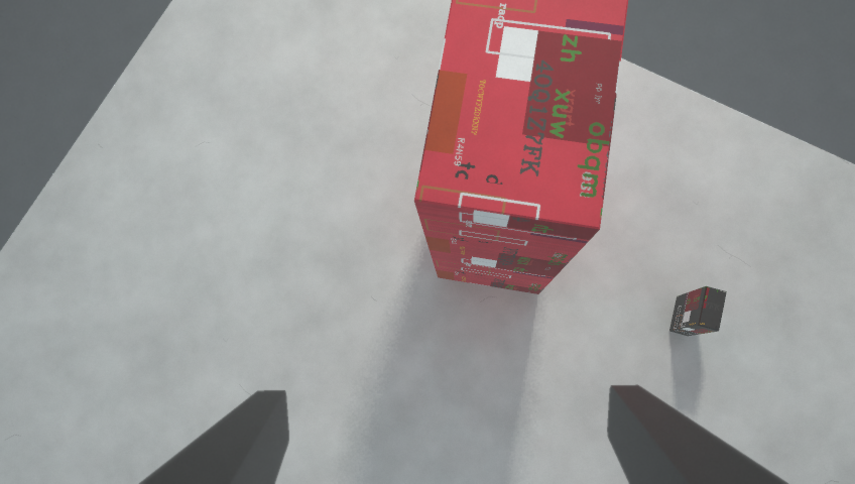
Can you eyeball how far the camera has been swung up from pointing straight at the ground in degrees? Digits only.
12
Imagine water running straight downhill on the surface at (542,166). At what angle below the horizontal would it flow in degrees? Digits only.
0
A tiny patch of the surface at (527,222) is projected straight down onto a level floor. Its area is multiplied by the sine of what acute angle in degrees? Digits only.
1
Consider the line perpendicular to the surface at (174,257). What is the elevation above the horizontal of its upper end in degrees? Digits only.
90
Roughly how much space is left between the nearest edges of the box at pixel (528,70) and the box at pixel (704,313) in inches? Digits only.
4.4
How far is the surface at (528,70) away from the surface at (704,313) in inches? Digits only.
10.1
